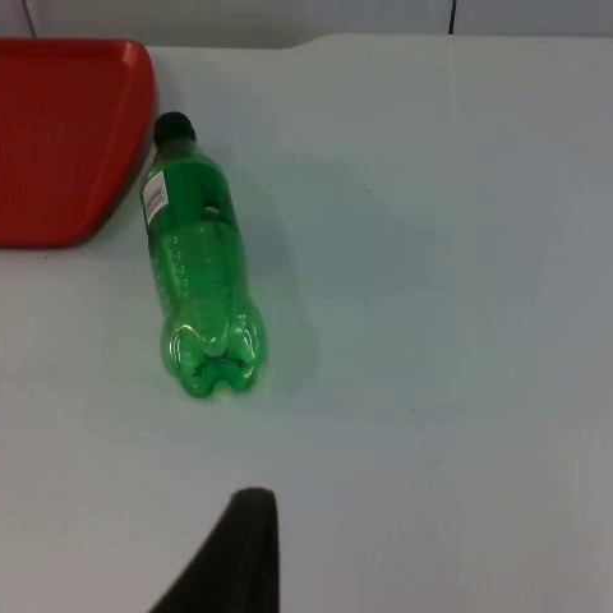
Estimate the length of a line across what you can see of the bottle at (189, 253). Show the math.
Real size ≈ 5.7 cm
Edges: (151, 259), (241, 247)
Size in pixels = √((241 - 151)² + (259 - 247)²) = 91 px
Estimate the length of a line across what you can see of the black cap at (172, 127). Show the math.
Real size ≈ 2.7 cm
Edges: (153, 130), (190, 125)
Size in pixels = √((190 - 153)² + (130 - 125)²) = 37 px
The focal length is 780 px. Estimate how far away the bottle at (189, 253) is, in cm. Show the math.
Distance from the camera = focal length · real size / size in pixels = 780 · 5.7 / 91 = 48.9 cm
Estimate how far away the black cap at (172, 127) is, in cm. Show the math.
Distance from the camera = focal length · real size / size in pixels = 780 · 2.7 / 37 = 56.9 cm
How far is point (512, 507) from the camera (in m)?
0.427
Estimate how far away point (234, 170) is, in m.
0.613
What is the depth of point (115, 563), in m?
0.409
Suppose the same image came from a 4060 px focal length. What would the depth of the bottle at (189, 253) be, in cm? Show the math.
Distance from the camera = focal length · real size / size in pixels = 4060 · 5.7 / 91 = 254.3 cm
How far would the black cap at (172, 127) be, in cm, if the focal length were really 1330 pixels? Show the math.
Distance from the camera = focal length · real size / size in pixels = 1330 · 2.7 / 37 = 97.1 cm
